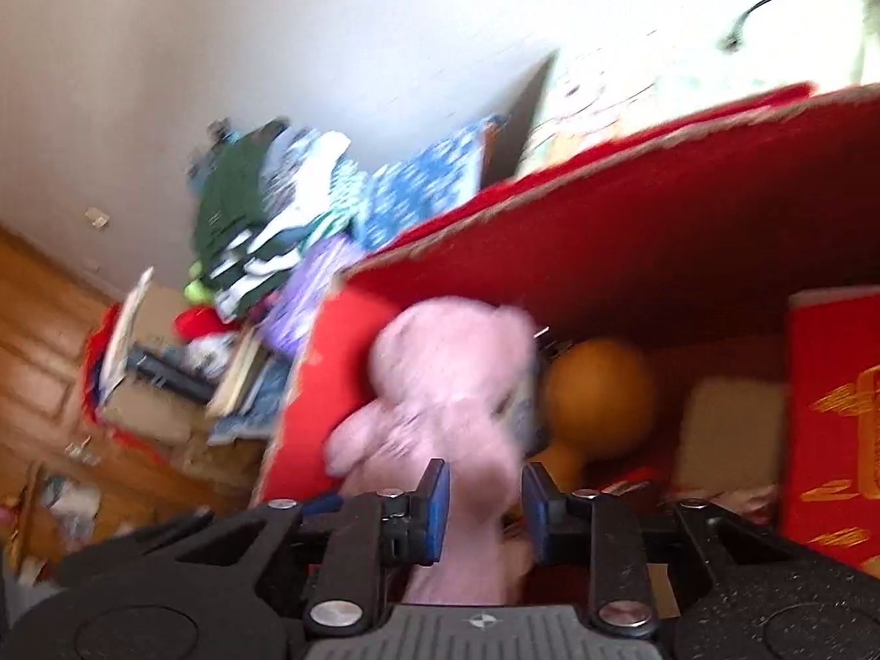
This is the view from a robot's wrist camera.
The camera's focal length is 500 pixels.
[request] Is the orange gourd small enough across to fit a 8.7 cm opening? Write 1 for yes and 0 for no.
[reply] 1
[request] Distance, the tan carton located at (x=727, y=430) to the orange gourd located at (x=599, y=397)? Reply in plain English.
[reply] The distance is about 5.6 cm.
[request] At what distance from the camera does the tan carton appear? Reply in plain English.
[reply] The tan carton sits about 17.7 cm away.
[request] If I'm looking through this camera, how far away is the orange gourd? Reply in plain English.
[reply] Maybe 20.1 cm.
